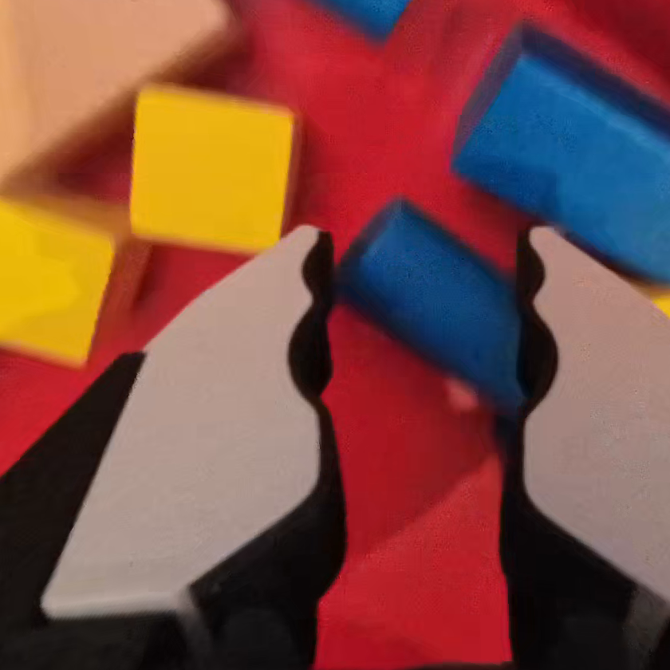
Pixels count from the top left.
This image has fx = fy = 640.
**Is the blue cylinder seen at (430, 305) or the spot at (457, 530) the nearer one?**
The blue cylinder seen at (430, 305) is closer to the camera.

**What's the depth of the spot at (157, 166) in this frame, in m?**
I'd estimate 0.132 m.

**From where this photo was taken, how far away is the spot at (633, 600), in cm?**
I'd estimate 6.2 cm.

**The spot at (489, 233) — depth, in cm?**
It's roughly 16.4 cm from the lens.

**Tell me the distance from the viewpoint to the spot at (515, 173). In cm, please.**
Somewhere near 12.9 cm.

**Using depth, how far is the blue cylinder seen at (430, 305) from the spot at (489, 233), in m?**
Just about 0.039 m.

